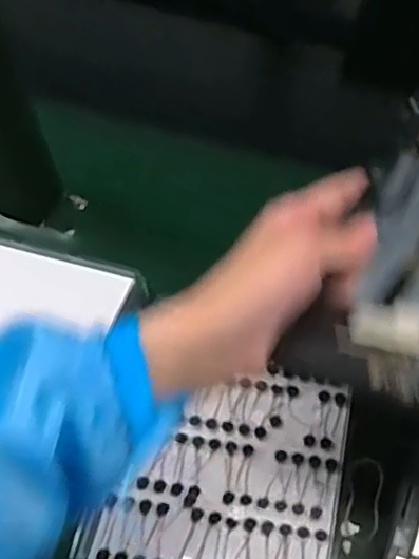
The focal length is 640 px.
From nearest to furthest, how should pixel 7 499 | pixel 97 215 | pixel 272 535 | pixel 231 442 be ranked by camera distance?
pixel 7 499
pixel 272 535
pixel 231 442
pixel 97 215

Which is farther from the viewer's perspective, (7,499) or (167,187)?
(167,187)

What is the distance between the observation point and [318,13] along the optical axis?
0.981 metres

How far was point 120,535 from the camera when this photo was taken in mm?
417

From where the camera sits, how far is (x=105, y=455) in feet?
0.984

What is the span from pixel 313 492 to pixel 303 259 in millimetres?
181

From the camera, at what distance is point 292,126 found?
1.024 metres

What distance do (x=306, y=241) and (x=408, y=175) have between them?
97mm

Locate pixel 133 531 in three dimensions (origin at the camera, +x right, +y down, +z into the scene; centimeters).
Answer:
(-4.9, 16.6, 41.8)

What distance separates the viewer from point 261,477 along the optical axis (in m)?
0.432

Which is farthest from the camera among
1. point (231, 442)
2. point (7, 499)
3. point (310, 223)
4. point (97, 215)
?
point (97, 215)

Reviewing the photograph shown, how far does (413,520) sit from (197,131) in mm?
763

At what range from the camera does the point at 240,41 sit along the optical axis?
970 millimetres

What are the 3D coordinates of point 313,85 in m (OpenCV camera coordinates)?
(0.164, -0.297, 1.009)

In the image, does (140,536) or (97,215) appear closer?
(140,536)

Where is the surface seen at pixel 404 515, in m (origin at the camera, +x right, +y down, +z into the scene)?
(0.109, 0.132, 0.338)

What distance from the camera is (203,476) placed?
436 millimetres

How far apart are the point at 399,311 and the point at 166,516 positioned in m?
0.219

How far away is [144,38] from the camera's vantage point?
923 millimetres

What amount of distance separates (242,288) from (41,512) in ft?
0.473

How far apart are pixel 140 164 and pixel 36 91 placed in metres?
0.176

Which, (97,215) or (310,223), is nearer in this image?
(310,223)

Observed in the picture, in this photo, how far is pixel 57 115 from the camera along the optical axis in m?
0.891
